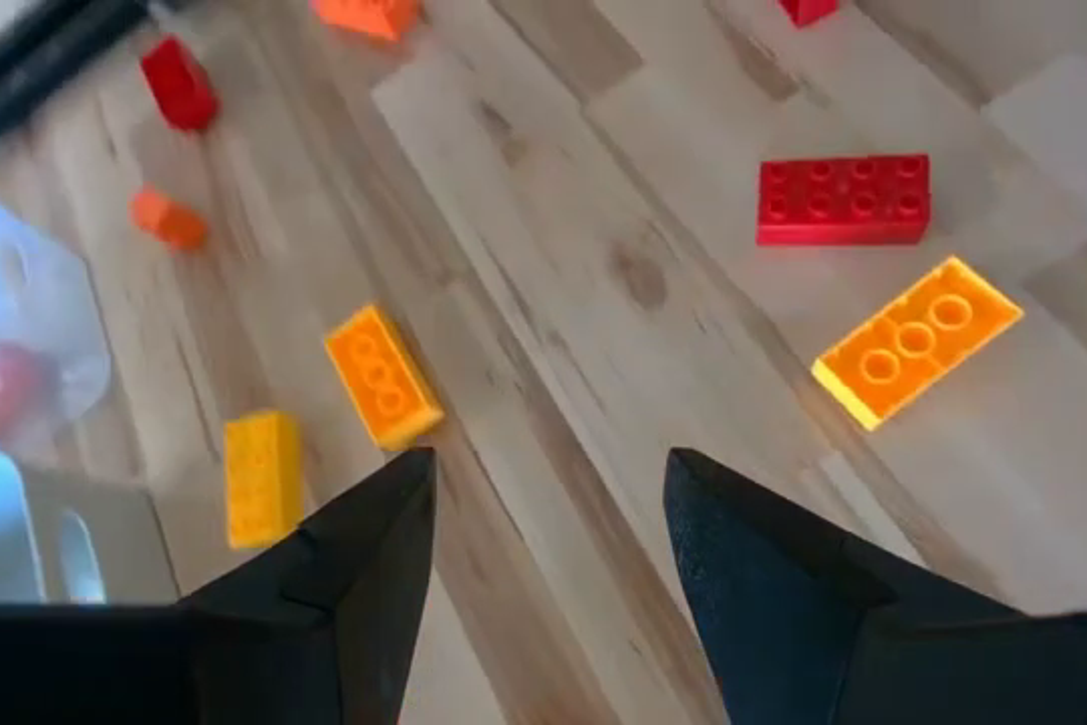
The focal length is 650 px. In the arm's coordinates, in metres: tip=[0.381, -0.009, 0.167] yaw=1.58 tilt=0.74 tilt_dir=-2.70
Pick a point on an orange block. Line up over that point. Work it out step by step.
Orange block: pixel (164, 218)
Where the gripper would land: (684, 537)
Offset right in the image ≈ -0.274 m
Offset up in the image ≈ 0.187 m
Image right, in the arm's axes = (cos(yaw), sin(yaw)) = (cos(1.58), sin(1.58)) = (-0.009, 1.000)
Image up, in the arm's axes = (-sin(yaw), cos(yaw)) = (-1.000, -0.009)
Move = offset right × image right + offset up × image up = -0.274 × (-0.009, 1.000) + 0.187 × (-1.000, -0.009) = (-0.185, -0.276) m
New position = tip + move = (0.381, -0.009) + (-0.185, -0.276) = (0.196, -0.285) m
Length of the move = √((-0.185)² + (-0.276)²) = 0.332 m
Lined up before moving (within 0.02 m)? 0.332 ≥ 0.02, so no
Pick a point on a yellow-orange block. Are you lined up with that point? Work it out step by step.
Yellow-orange block: pixel (951, 313)
Where the gripper would land: (684, 537)
Offset right in the image ≈ 0.106 m
Offset up in the image ≈ 0.077 m
Image right, in the arm's axes = (cos(yaw), sin(yaw)) = (cos(1.58), sin(1.58)) = (-0.009, 1.000)
Image up, in the arm's axes = (-sin(yaw), cos(yaw)) = (-1.000, -0.009)
Move = offset right × image right + offset up × image up = 0.106 × (-0.009, 1.000) + 0.077 × (-1.000, -0.009) = (-0.078, 0.105) m
New position = tip + move = (0.381, -0.009) + (-0.078, 0.105) = (0.303, 0.096) m
Length of the move = √((-0.078)² + 0.105²) = 0.131 m
Lined up (within 0.02 m)? 0.131 ≥ 0.02, so no
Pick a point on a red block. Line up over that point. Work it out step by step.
Red block: pixel (852, 202)
Where the gripper would land: (684, 537)
Offset right in the image ≈ 0.079 m
Offset up in the image ≈ 0.126 m
Image right, in the arm's axes = (cos(yaw), sin(yaw)) = (cos(1.58), sin(1.58)) = (-0.009, 1.000)
Image up, in the arm's axes = (-sin(yaw), cos(yaw)) = (-1.000, -0.009)
Move = offset right × image right + offset up × image up = 0.079 × (-0.009, 1.000) + 0.126 × (-1.000, -0.009) = (-0.127, 0.078) m
New position = tip + move = (0.381, -0.009) + (-0.127, 0.078) = (0.254, 0.069) m
Length of the move = √((-0.127)² + 0.078²) = 0.149 m
Lined up before moving (within 0.02 m)? 0.149 ≥ 0.02, so no
